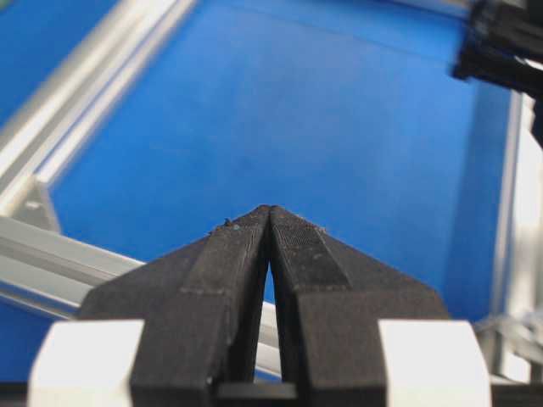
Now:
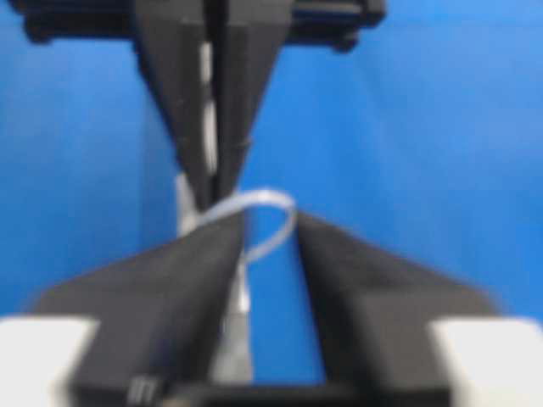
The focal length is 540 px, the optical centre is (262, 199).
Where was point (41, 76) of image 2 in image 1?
[369, 93]
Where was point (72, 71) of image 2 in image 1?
[398, 96]
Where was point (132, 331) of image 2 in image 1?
on the gripper
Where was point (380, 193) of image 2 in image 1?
out of view
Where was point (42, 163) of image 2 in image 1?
[362, 175]
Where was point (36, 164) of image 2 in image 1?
[357, 174]
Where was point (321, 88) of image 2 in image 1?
out of view
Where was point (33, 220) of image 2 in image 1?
[348, 226]
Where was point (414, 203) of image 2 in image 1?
out of view
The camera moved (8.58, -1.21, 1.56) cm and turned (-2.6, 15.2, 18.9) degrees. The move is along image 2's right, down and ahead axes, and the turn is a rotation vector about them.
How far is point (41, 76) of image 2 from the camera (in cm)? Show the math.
In image 1: (369, 93)
Lens distortion: small
With the camera's turn undone = (369, 93) rotated by (2.6, -15.2, -18.9) degrees = (183, 63)
Disparity in x = 183 - 41 = 142 px
Pixels from centre = 183 - 262 = -79 px
Depth = (focal length * move right - pixels from centre * move ahead) / disparity = (540 * 8.58 - (-79) * 1.56) / 142 = (4633.2 - (-123.24)) / 142 = 4756.44 / 142 = 33.5 cm
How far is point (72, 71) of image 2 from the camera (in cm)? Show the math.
In image 1: (398, 96)
Lens distortion: small
With the camera's turn undone = (398, 96) rotated by (2.6, -15.2, -18.9) degrees = (211, 58)
Disparity in x = 211 - 72 = 139 px
Pixels from centre = 211 - 262 = -51 px
Depth = (focal length * move right - pixels from centre * move ahead) / disparity = (540 * 8.58 - (-51) * 1.56) / 139 = (4633.2 - (-79.56)) / 139 = 4712.76 / 139 = 33.9 cm
